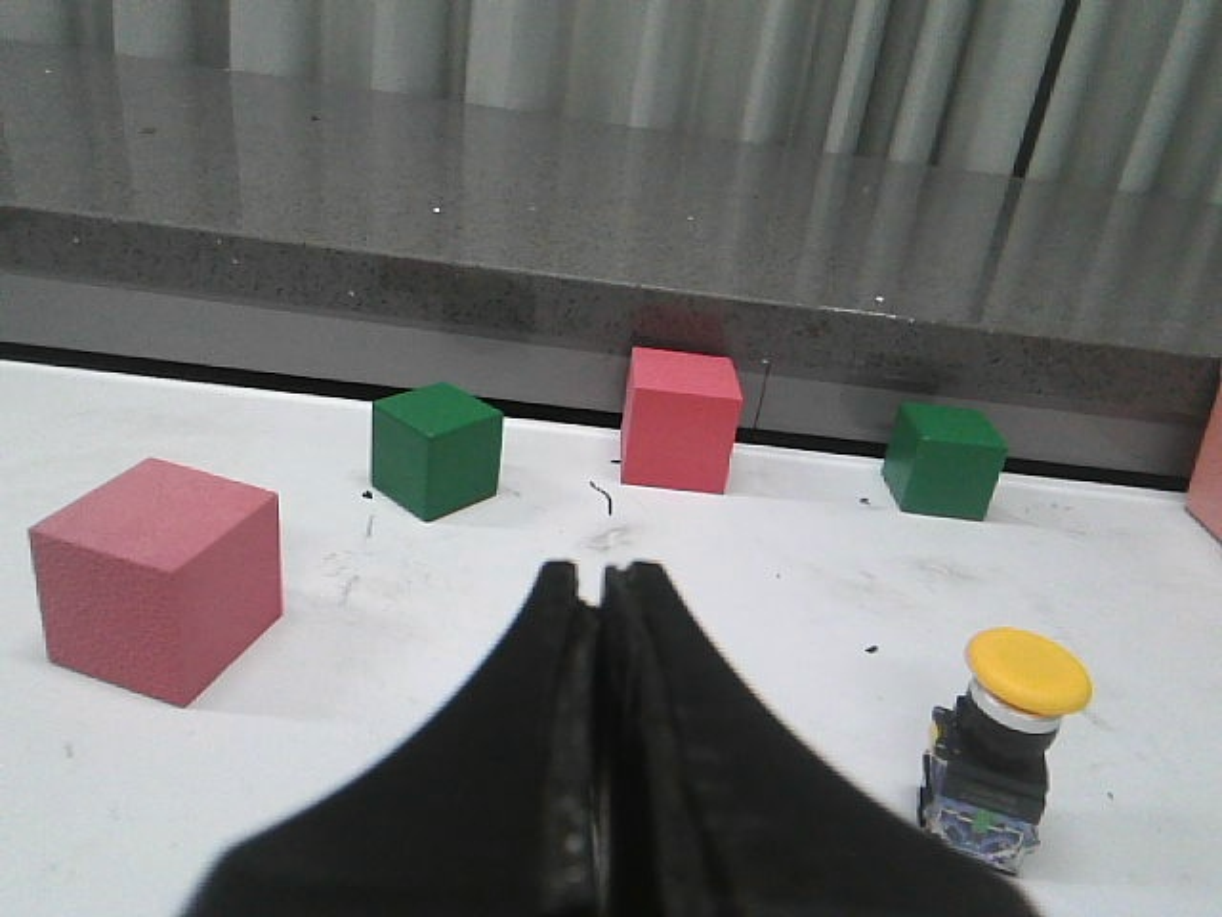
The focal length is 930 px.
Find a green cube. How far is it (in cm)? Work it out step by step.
Location: (434, 459)
Endpoints: (434, 519), (439, 385)
Size in the image = sqrt((439 - 434)**2 + (519 - 385)**2) = 134 px
True size ~ 7.0 cm
Depth = focal length * true size / size in the image = 930 * 7.0 / 134 = 48.6 cm
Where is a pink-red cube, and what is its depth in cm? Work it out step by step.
Location: (155, 568)
Endpoints: (31, 543), (279, 614)
Size in the image = sqrt((279 - 31)**2 + (614 - 543)**2) = 258 px
True size ~ 9.3 cm
Depth = focal length * true size / size in the image = 930 * 9.3 / 258 = 33.5 cm
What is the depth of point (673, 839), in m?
0.07
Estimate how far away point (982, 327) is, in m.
0.56
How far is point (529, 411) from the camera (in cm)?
59.1
